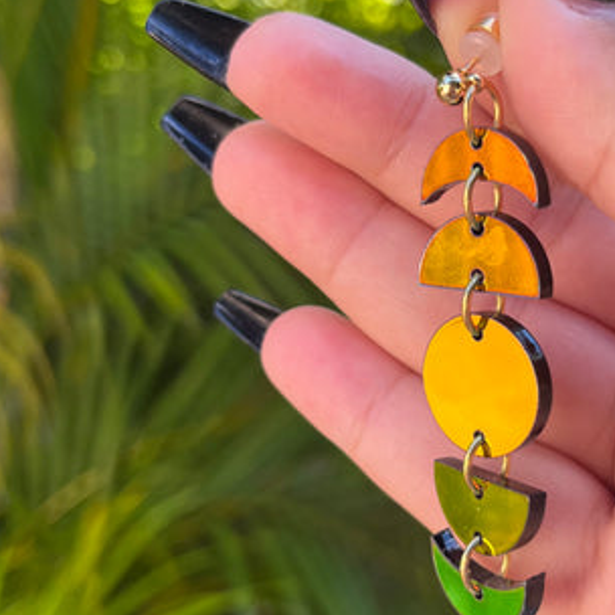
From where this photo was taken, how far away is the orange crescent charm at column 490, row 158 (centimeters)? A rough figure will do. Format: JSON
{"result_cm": 22}
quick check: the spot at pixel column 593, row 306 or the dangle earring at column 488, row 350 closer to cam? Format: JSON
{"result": "dangle earring at column 488, row 350"}
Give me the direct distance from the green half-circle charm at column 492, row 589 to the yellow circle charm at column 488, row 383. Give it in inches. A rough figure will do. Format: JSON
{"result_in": 1}
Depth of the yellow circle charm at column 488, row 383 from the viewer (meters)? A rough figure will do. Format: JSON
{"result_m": 0.22}
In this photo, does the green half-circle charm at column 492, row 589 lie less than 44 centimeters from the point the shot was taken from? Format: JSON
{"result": true}
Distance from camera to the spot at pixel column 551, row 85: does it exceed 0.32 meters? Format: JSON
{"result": false}
